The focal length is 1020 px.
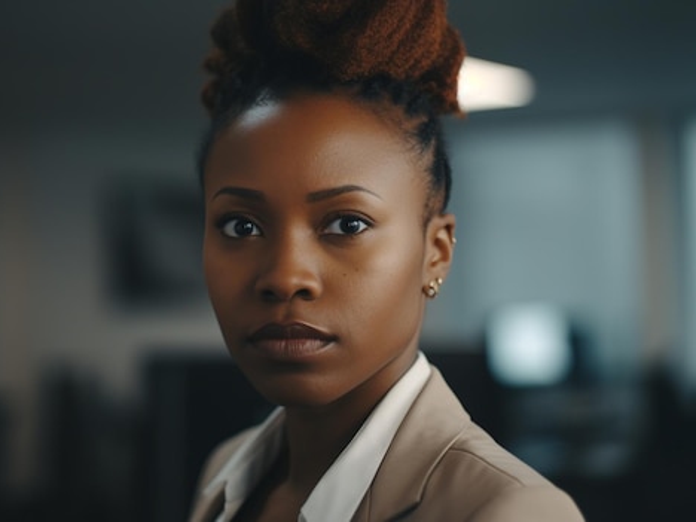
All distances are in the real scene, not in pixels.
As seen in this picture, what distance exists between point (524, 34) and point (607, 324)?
1518mm

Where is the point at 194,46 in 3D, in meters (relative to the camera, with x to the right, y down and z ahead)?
(-0.54, -0.75, 3.56)

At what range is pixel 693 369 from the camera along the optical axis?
14.0 ft

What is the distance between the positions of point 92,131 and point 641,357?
2546 millimetres

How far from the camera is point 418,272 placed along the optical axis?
1.08 meters

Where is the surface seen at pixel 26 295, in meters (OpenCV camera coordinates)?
(-1.02, 0.11, 3.24)

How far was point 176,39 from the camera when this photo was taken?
11.4 feet

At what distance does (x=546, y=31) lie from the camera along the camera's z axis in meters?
3.53

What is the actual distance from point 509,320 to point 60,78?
209 cm

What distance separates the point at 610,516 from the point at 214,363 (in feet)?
4.87

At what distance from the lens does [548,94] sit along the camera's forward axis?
4260 mm

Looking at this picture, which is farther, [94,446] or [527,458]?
[527,458]

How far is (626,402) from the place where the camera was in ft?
13.8

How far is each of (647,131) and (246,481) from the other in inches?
140

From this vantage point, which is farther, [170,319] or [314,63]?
[170,319]

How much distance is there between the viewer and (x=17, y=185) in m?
3.27

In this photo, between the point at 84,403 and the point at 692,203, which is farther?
the point at 692,203

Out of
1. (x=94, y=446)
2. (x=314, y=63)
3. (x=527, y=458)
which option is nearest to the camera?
(x=314, y=63)

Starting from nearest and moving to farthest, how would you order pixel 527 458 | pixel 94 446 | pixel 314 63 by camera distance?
pixel 314 63
pixel 94 446
pixel 527 458

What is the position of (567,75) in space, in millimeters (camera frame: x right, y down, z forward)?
(871, -738, 4061)

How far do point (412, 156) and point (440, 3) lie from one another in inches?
7.2

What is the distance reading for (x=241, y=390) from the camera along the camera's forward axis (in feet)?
7.71

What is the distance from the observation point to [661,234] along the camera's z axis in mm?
4365
